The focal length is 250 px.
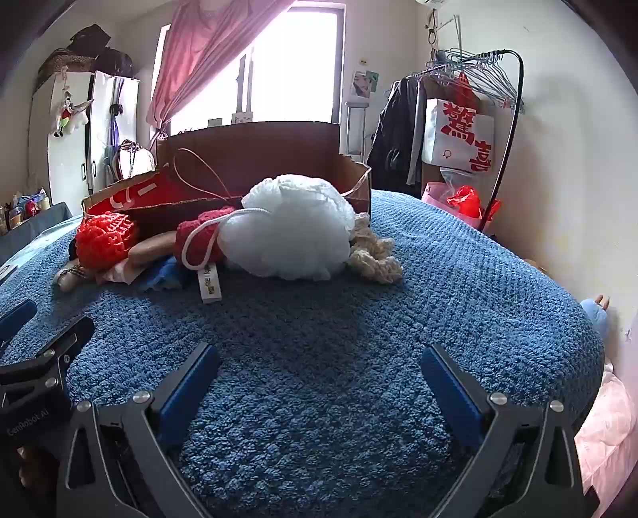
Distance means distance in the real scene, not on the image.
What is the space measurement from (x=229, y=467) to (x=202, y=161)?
1.640 ft

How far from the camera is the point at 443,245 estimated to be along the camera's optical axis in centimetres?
24.8

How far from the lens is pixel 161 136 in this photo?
1.617 metres

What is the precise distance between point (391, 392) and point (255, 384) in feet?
0.189

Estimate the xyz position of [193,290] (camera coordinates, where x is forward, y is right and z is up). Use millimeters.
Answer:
(151, -85, -9)

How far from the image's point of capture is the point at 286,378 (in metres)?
0.098

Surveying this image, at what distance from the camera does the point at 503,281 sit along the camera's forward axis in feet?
0.584

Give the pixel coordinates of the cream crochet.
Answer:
(375, 255)

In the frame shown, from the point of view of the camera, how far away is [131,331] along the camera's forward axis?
4.30 inches

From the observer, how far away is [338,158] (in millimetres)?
384

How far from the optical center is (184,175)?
1.374 ft

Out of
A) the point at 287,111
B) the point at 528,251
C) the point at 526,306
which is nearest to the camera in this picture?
the point at 526,306

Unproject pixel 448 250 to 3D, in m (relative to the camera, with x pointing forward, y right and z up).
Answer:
(0.228, 0.134, 0.027)

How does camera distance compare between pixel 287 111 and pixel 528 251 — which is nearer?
pixel 528 251

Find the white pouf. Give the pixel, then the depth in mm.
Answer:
(291, 231), 147 mm

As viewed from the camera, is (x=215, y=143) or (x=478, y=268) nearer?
(x=478, y=268)

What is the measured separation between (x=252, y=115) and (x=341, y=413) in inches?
86.53

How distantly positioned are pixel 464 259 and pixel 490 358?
0.132 meters

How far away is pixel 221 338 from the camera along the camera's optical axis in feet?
0.380
